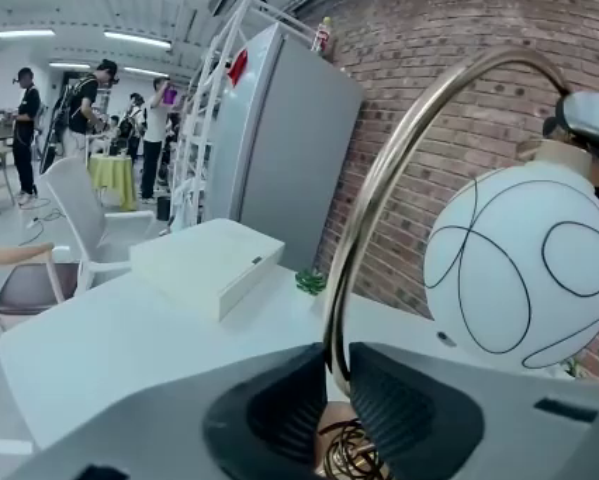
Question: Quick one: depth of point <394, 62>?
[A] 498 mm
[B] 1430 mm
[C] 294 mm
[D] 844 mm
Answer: [D]

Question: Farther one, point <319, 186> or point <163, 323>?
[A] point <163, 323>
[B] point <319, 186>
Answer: [B]

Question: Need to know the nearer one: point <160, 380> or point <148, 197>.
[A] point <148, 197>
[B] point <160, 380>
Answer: [B]

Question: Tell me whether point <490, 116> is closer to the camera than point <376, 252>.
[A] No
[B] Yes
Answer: [B]

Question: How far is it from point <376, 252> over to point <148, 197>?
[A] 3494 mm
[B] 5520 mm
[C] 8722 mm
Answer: [A]

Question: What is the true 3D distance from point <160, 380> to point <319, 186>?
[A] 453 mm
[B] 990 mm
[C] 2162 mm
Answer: [B]

